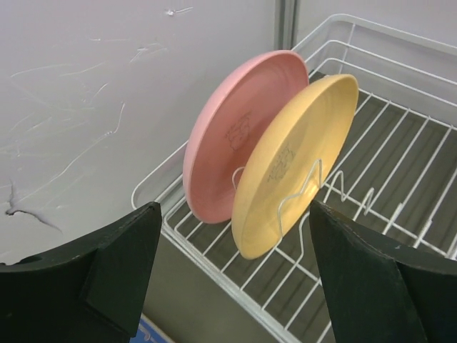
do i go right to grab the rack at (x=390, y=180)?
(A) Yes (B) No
A
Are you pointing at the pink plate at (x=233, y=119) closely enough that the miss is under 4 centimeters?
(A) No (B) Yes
A
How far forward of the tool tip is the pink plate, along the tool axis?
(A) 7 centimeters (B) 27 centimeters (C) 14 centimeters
C
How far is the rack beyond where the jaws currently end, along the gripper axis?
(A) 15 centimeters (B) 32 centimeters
A
